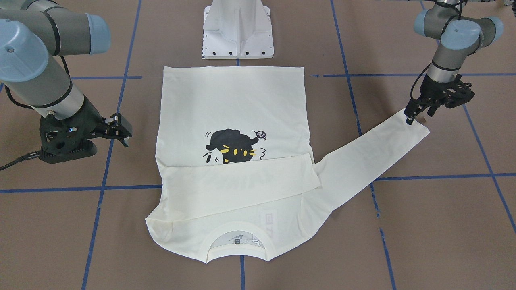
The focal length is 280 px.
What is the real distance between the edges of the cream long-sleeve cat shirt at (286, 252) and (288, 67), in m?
0.635
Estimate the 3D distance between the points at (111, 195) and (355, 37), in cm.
104.7
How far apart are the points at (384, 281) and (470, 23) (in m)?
0.695
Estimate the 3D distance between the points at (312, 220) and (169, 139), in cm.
50.1
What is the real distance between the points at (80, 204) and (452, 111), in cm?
123.1
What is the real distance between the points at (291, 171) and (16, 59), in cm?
67.0
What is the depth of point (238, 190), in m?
0.821
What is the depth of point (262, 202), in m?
0.807
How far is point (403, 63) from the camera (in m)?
1.065
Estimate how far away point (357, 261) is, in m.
0.754
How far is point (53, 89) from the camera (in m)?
0.425
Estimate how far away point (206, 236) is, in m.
0.763
